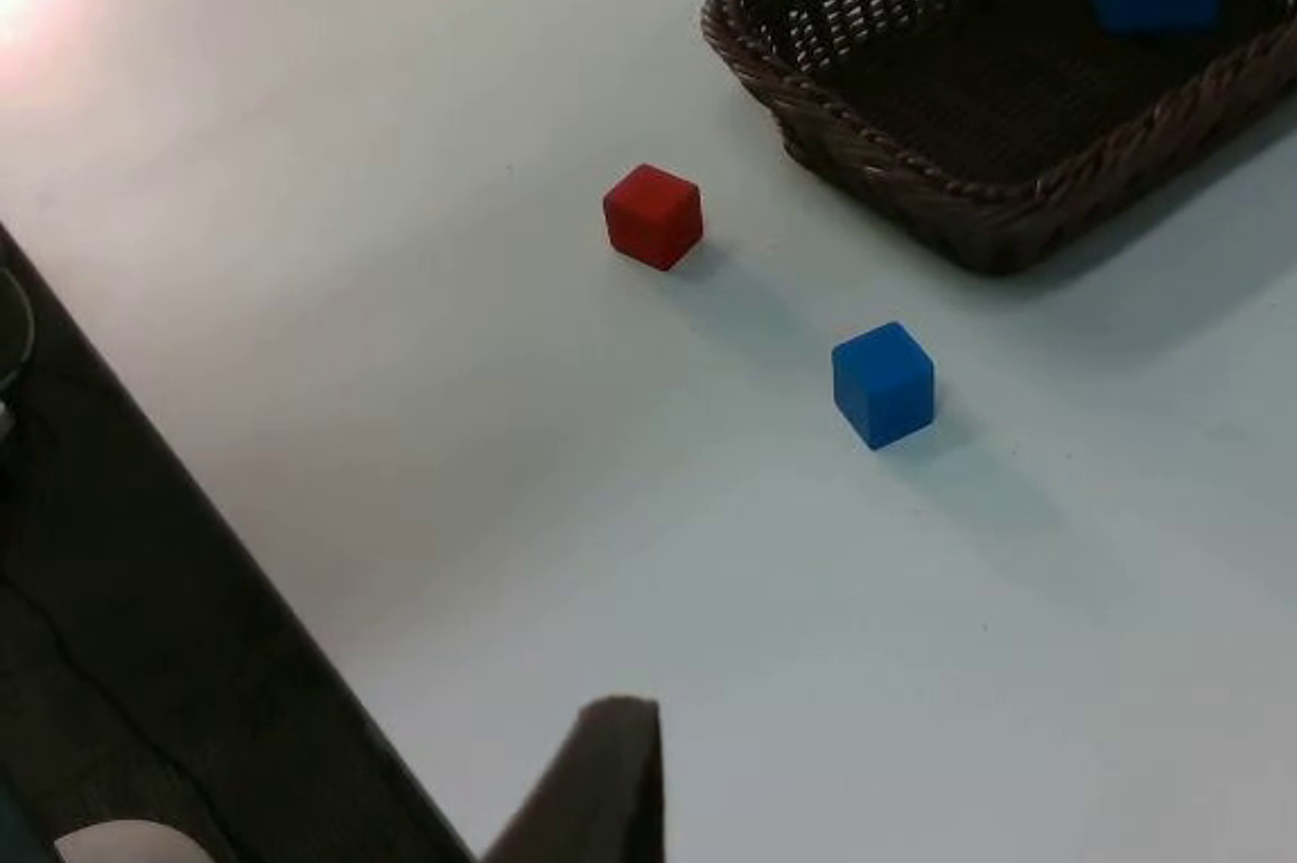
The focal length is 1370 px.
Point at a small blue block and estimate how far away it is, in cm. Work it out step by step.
Position in the image: (882, 367)
Opposite edges: (860, 335), (908, 432)
Size in the image = sqrt((908 - 860)**2 + (432 - 335)**2) = 108 px
True size ~ 4.0 cm
Depth = focal length * true size / size in the image = 1370 * 4.0 / 108 = 50.7 cm
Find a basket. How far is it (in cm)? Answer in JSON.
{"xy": [920, 41], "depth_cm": 64.3}
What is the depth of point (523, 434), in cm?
51.9
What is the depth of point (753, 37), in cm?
57.2
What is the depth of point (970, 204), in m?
0.498
